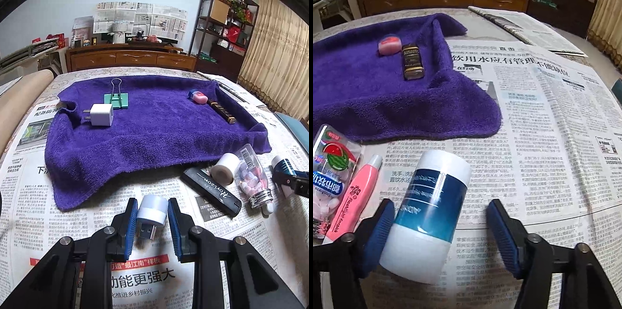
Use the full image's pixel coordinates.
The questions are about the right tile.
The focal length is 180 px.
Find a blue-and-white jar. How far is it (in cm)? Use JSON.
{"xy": [429, 214], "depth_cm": 9.1}
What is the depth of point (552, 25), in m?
1.457
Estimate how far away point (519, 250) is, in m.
0.067
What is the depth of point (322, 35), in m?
0.331
